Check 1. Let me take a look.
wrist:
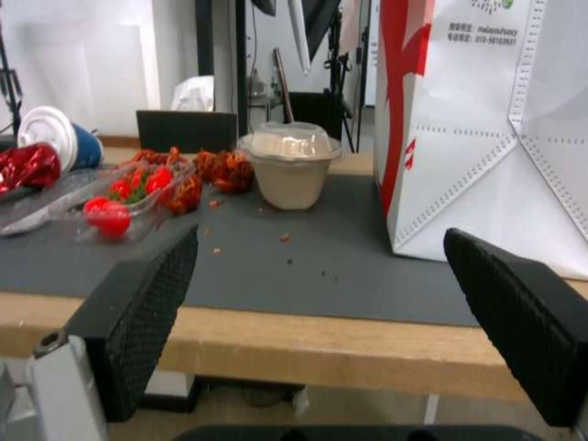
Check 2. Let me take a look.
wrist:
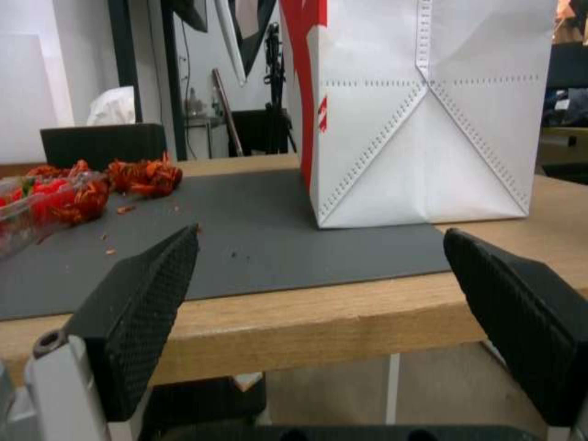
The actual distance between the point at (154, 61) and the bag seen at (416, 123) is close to 112 cm.
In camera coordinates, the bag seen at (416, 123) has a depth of 26 cm.
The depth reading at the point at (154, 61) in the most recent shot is 110 cm.
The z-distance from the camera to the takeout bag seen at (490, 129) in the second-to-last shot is 26 cm.
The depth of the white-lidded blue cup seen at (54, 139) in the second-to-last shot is 51 cm.
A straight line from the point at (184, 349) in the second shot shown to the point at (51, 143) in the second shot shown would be 71 cm long.
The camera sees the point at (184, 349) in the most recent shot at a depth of 16 cm.
